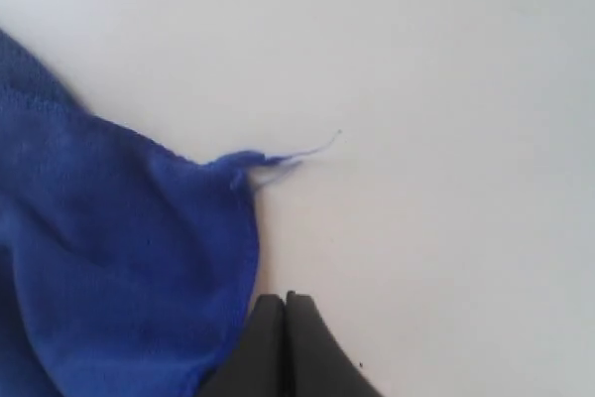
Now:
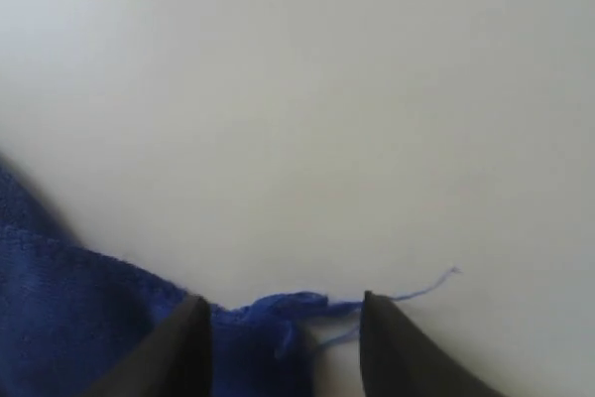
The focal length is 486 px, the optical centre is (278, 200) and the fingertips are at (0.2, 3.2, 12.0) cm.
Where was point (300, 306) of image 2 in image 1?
[247, 160]
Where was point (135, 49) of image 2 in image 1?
out of view
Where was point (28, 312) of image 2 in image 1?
[64, 159]
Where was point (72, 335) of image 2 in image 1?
[96, 175]
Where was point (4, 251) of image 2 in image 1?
[44, 119]
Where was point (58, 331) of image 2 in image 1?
[86, 173]
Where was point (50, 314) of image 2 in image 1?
[79, 161]
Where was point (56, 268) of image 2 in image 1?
[82, 130]
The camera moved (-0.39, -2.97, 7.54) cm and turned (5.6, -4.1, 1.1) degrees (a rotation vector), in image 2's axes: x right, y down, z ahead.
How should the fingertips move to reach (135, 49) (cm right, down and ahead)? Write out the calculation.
Same point in image 1: out of view, so can't triangulate
Estimated depth ≈ 15.4 cm
Right of the camera = (x − centre x) × depth / focal length = (135 − 278) × 15.4 / 486 = -4.5 cm
Down from the camera = (y − centre y) × depth / focal length = (49 − 200) × 15.4 / 486 = -4.8 cm
Offset = (right, down, depth) − fingertips = (-4.5, -4.8, 15.4) − (0.2, 3.2, 12.0) = (-4.7, -8.0, 3.4) cm
Would closing now pinch that exact spot? no
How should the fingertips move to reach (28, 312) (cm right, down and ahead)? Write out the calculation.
Same point in image 1: (64, 159)
Lens distortion: small
Corrected for the turn = (64, 159) rotated by (-5.6, 4.1, -1.1) degrees = (105, 211)
Parallax in y = 211 − 312 = -101 px
Pixels from centre = 211 − 200 = 11 px
Depth = (focal length × move down − pixels from centre × move ahead) / parallax = (486 × (-2.97) − 11 × 7.54) / (-101) = (-1443.42 − 82.94) / (-101) = -1526.36 / (-101) = 15.1 cm
Right of the camera = (x − centre x) × depth / focal length = (28 − 278) × 15.1 / 486 = -7.8 cm
Down from the camera = (y − centre y) × depth / focal length = (312 − 200) × 15.1 / 486 = 3.5 cm
Offset = (right, down, depth) − fingertips = (-7.8, 3.5, 15.1) − (0.2, 3.2, 12.0) = (-8.0, 0.3, 3.1) cm
Would closing now pinch that exact spot? no
